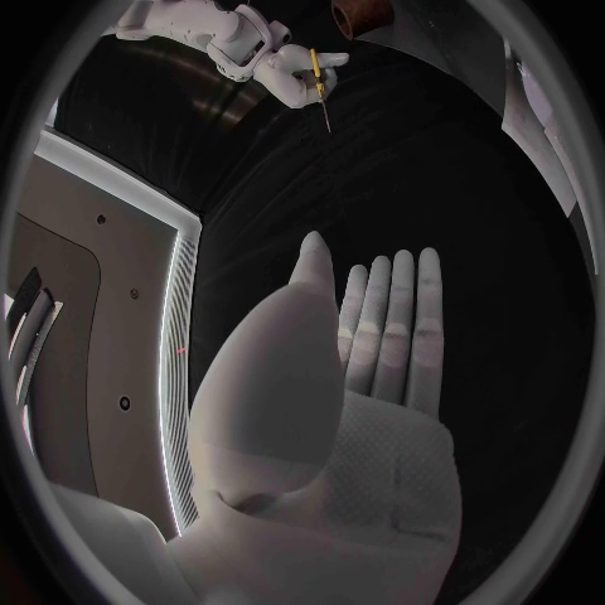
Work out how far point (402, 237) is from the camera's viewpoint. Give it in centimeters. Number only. 41
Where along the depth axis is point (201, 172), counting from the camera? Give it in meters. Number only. 1.10
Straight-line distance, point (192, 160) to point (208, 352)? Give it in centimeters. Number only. 120
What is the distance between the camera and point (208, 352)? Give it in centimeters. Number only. 100
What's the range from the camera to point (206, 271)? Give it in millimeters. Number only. 1205
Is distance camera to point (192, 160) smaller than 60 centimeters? No
